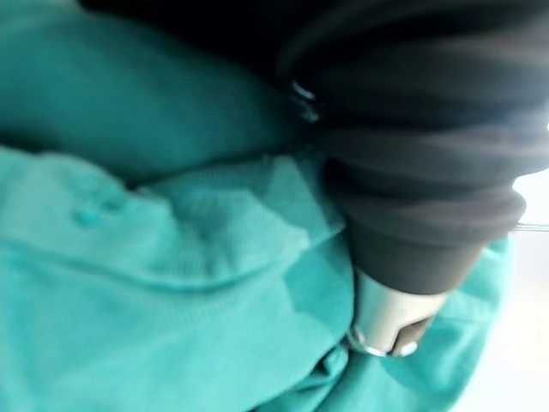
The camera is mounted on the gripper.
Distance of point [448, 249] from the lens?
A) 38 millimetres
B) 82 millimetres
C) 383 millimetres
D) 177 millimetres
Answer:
B)
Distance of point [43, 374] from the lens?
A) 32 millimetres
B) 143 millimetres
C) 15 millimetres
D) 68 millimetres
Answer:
D)
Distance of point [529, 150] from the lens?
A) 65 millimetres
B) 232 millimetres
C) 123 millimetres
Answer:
A)
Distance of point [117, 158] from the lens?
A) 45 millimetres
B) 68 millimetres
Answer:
B)
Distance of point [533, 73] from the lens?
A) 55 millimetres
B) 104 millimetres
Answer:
A)
